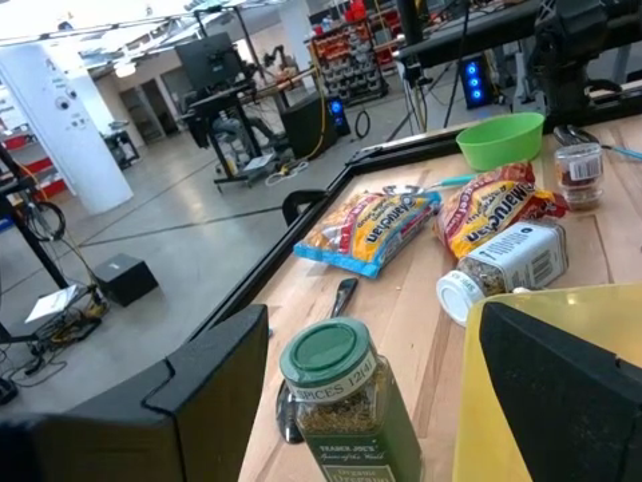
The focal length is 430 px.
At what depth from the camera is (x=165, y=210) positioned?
5.022 meters

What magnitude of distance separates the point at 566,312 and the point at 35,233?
3.597 metres

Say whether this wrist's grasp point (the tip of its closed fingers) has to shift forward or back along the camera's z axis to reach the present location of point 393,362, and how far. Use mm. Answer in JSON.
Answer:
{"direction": "forward", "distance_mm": 224}

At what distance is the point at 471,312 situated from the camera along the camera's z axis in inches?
9.71

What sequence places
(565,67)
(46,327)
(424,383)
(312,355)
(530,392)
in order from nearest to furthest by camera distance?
(530,392)
(312,355)
(424,383)
(565,67)
(46,327)

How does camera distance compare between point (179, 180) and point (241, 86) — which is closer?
point (241, 86)

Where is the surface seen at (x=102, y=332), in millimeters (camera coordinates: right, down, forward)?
(-1418, 595, 2840)

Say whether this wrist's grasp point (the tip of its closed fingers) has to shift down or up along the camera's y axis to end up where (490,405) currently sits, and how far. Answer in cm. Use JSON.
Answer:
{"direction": "down", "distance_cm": 6.6}

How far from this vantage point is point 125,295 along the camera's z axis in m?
3.098

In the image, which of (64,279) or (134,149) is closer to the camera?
(64,279)

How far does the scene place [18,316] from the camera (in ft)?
10.646

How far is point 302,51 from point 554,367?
18.199 ft

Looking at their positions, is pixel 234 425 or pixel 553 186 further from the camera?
pixel 553 186

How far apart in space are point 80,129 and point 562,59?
5475 mm

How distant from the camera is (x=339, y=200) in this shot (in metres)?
0.712

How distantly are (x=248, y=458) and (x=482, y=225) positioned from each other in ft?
0.878

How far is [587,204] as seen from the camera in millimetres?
420

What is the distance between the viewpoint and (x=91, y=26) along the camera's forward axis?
5.105 metres

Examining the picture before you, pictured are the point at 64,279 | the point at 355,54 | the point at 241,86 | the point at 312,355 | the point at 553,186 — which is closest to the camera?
the point at 312,355

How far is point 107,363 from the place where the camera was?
244.6 cm

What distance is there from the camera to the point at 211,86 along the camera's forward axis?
426.5cm

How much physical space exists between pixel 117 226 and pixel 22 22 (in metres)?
2.387

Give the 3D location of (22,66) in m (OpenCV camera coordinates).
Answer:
(-3.135, -1.832, 4.626)

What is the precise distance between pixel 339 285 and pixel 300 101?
4527mm

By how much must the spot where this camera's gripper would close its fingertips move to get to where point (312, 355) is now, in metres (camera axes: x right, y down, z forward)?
(-0.018, 0.035, 0.101)

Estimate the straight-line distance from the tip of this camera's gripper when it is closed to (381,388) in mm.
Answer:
110

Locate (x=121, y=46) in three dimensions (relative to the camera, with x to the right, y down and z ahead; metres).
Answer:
(-2.436, -2.374, 5.350)
